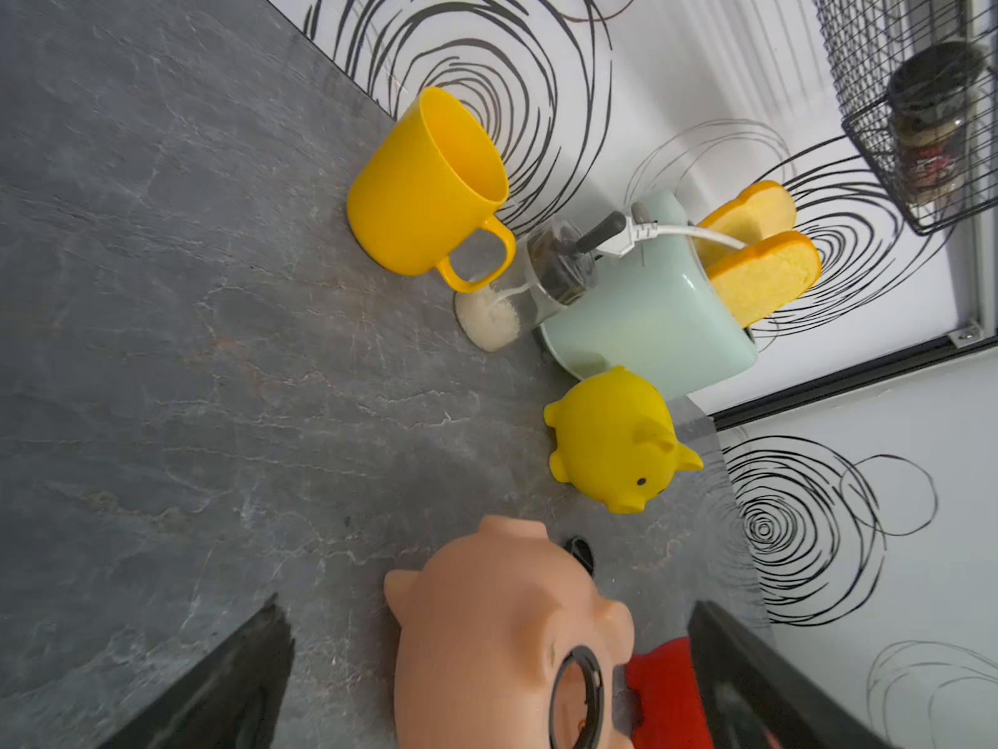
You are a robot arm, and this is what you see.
[request] If each object's y is its pixel distance from the top edge of the image, which is nearer zero, the pale pink piggy bank located at column 513, row 638 or the yellow piggy bank located at column 617, row 454?
[reply] the yellow piggy bank
[request] Is the yellow piggy bank located at column 617, row 454 inside a full-height crop that spans from the image's right edge to the gripper?
[reply] yes
[request] When rendering a z-buffer whose values increase with distance from the camera, which has the smaller value, the pale pink piggy bank located at column 513, row 638 or the yellow piggy bank located at column 617, row 454?
[reply] the pale pink piggy bank
